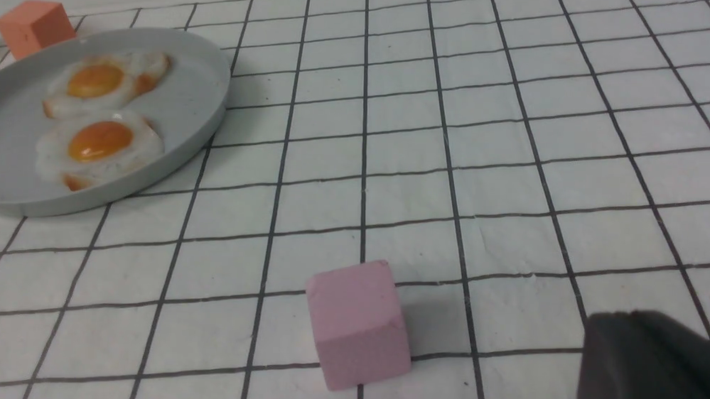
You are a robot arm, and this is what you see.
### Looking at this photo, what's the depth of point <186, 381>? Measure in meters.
0.277

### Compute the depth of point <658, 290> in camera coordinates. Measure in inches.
11.0

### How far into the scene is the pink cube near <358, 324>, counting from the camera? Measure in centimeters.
24.1

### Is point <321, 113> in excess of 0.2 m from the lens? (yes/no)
yes

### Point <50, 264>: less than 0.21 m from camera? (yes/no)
no

